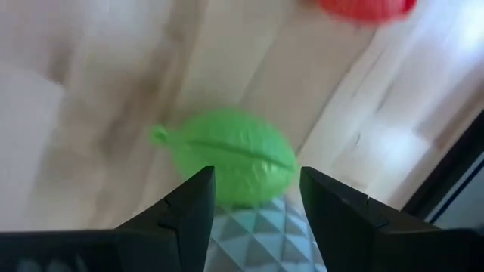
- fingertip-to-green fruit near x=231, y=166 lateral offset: 1.5cm left.
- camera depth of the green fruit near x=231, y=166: 12.3cm.
